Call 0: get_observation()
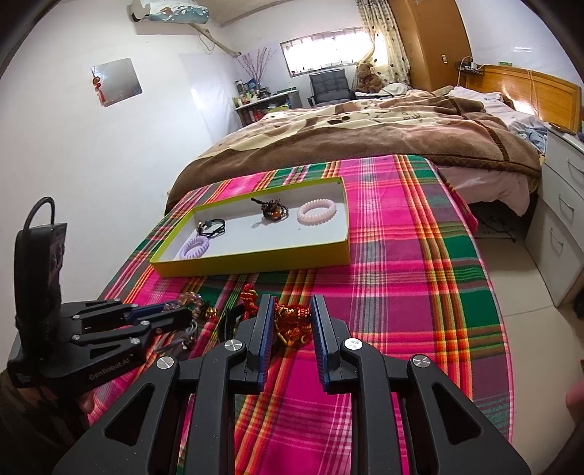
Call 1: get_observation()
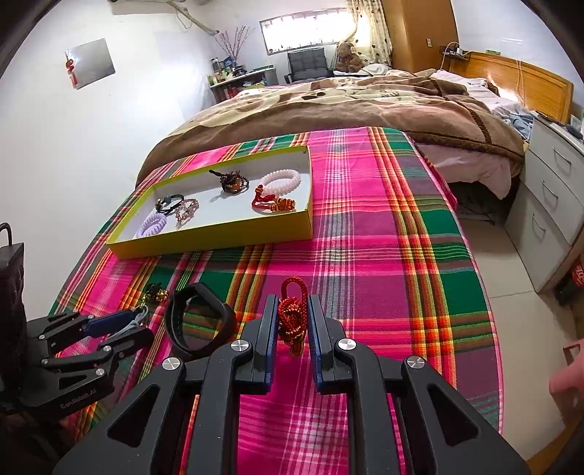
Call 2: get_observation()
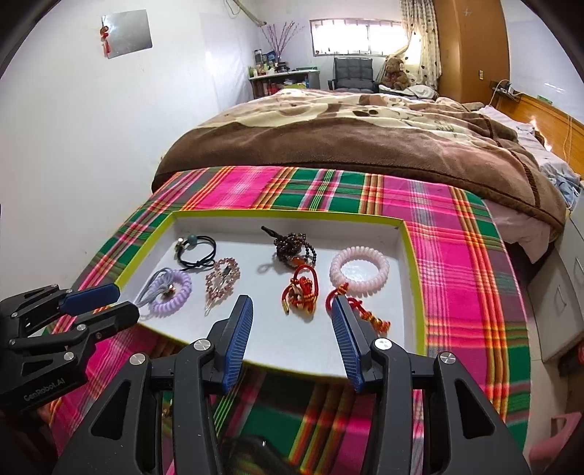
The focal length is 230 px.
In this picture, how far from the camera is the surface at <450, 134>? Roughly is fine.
About 66 centimeters.
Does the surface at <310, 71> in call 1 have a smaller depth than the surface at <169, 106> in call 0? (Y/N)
N.
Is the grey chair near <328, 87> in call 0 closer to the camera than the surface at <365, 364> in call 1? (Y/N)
N.
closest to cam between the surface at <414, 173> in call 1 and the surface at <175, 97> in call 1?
The surface at <414, 173> in call 1.
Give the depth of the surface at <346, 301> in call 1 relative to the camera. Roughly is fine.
About 15 centimeters.
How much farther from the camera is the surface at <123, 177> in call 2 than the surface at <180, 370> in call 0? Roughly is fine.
104 centimeters.
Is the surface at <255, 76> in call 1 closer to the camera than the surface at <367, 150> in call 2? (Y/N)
N.
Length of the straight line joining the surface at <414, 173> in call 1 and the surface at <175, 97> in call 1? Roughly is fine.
About 231 centimeters.
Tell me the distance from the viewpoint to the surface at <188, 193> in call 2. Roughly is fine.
About 37 centimeters.
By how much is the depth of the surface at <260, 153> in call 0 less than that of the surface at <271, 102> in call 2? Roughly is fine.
19 centimeters.
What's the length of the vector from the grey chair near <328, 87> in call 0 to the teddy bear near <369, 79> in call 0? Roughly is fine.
About 51 centimeters.
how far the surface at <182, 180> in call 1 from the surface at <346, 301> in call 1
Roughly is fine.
About 31 centimeters.
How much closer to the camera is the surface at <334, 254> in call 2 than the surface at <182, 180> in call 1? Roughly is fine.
11 centimeters.
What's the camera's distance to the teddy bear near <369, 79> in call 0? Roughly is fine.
About 196 centimeters.
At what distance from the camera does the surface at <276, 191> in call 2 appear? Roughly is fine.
About 32 centimeters.
